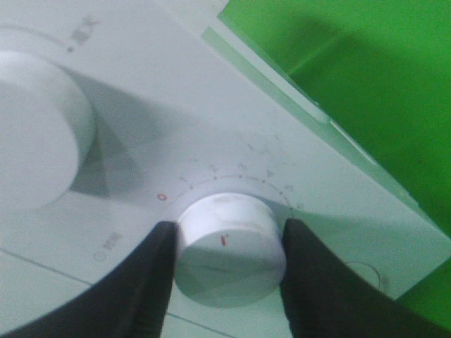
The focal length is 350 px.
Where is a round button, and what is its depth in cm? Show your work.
Location: (47, 127)
Edges: (47, 63), (47, 203)
Size in the image = 203 − 63 = 140 px
Physical size ≈ 3.6 cm
Depth = focal length × physical size / size in the image = 350 × 3.6 / 140 = 9.0 cm
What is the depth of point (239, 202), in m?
0.112
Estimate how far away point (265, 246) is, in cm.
10.7
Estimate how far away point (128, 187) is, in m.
0.112
